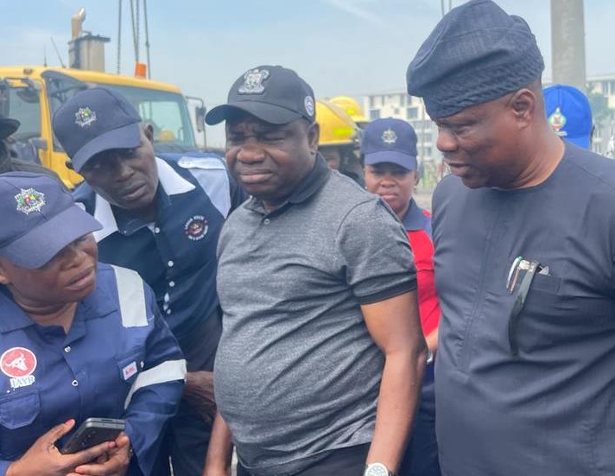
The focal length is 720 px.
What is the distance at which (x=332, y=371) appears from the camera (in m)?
2.01

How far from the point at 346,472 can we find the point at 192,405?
0.93m

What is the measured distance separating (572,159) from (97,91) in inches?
70.9

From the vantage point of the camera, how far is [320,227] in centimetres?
205

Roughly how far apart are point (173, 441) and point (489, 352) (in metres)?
1.60

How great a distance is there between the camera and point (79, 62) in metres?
11.1

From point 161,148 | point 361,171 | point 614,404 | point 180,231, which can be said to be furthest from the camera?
point 161,148

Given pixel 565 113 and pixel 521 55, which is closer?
pixel 521 55

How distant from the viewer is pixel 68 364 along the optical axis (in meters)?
2.14

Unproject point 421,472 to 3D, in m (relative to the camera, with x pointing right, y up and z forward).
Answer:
(0.44, -0.90, 2.78)

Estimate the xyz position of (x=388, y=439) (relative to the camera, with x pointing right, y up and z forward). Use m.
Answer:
(0.22, -0.55, 1.96)

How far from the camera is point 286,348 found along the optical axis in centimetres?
203

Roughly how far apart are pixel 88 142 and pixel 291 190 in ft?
2.78

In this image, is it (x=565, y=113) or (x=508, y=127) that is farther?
(x=565, y=113)

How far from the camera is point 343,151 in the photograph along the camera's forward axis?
3991mm

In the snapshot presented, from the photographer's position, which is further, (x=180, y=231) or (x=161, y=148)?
(x=161, y=148)

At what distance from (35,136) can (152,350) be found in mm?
6408

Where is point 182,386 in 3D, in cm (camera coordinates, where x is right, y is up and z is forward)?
(-42, -50, 244)

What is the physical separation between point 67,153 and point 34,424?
3.37 feet

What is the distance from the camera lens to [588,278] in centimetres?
156

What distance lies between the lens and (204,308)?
2.83m

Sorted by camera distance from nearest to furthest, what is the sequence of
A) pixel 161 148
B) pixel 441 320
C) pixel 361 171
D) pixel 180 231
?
pixel 441 320
pixel 180 231
pixel 361 171
pixel 161 148

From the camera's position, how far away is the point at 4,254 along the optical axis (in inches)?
81.0
